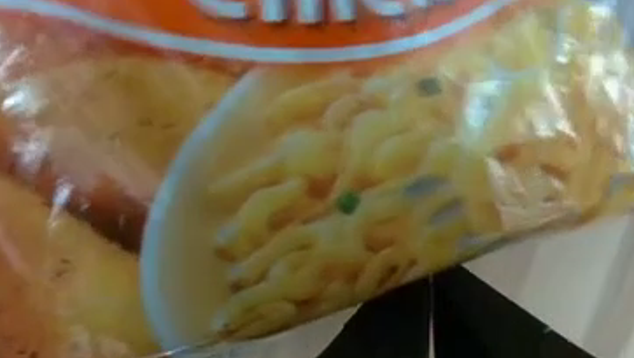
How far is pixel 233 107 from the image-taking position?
0.070m

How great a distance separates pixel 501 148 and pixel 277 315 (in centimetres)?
3.8

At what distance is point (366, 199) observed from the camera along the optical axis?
7.4 cm

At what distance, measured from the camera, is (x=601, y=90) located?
0.081 m

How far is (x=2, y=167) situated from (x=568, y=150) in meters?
0.073

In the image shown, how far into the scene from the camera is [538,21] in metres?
0.078

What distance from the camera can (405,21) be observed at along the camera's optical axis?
0.240 feet

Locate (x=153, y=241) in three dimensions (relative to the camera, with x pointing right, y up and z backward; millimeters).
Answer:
(-19, -7, -70)

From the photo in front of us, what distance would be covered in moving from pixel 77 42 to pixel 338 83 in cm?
3.0

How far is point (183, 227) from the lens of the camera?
0.232ft

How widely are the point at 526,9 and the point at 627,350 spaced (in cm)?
9.5

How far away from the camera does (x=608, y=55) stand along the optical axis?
0.082m

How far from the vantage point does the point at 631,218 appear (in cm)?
12.0

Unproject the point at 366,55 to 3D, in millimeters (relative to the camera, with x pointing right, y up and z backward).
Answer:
(7, 16, -73)

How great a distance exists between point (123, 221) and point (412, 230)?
37 mm

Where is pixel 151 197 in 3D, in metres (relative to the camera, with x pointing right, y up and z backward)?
(-0.019, -0.002, -0.070)

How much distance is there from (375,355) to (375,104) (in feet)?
0.102

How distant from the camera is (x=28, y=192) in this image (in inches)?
2.67
